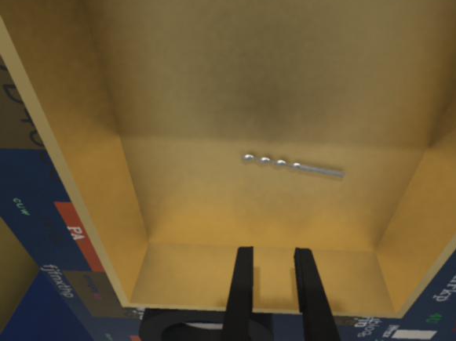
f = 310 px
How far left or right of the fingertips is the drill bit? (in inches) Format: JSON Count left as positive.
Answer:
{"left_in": -0.5}
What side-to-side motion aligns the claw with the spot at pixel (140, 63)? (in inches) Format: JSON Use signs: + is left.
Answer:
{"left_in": 2.2}
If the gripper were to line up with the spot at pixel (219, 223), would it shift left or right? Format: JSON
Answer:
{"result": "left"}
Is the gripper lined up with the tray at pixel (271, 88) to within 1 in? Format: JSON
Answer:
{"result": false}
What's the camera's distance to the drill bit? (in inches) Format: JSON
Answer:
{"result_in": 6.2}
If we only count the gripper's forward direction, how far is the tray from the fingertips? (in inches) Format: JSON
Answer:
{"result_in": 1.7}
